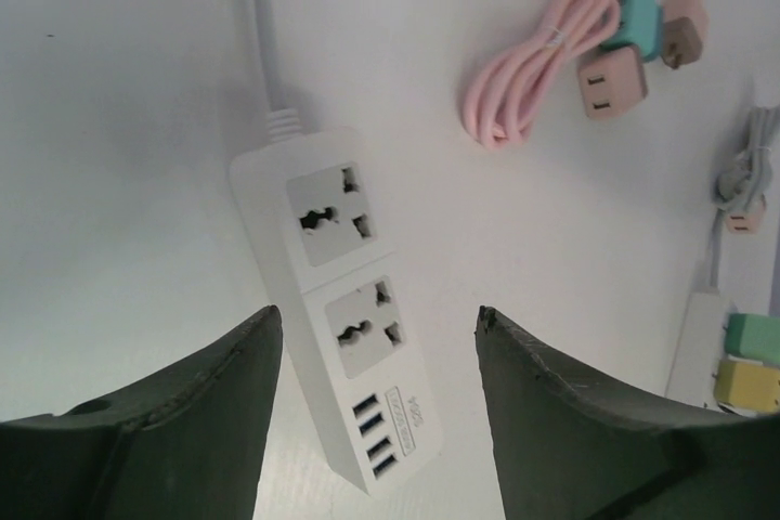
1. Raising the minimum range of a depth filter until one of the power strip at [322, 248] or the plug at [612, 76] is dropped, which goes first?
the power strip
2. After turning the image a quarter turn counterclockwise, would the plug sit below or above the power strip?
above
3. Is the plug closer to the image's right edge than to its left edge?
yes
